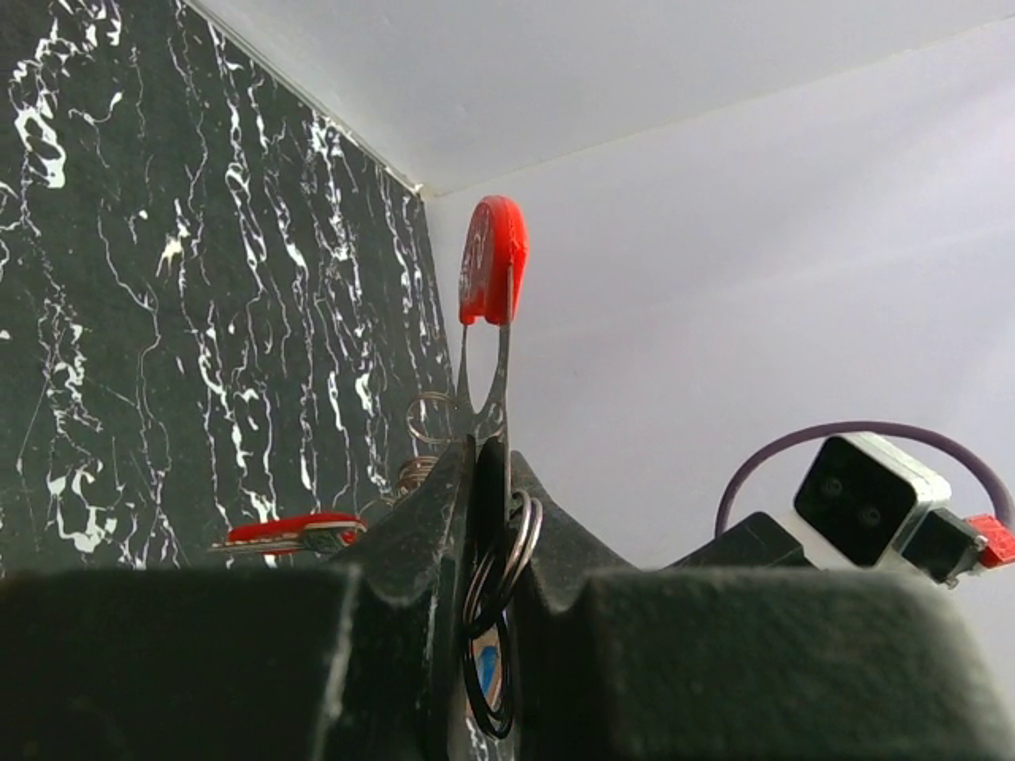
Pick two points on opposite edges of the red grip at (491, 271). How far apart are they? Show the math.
Real size ≈ 2.3 cm
Edge pixels: (482, 318), (506, 198)
Size in pixels = √((506 − 482)² + (318 − 198)²) = 122 px
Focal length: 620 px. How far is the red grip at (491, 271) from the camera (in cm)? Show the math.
Distance = focal length × real size ÷ size in pixels = 620 × 2.3 ÷ 122 = 11.7 cm
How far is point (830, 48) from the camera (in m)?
0.712
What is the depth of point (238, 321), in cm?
44.2
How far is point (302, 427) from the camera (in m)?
0.485
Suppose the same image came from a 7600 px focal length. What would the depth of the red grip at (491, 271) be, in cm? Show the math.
Distance = focal length × real size ÷ size in pixels = 7600 × 2.3 ÷ 122 = 143.3 cm
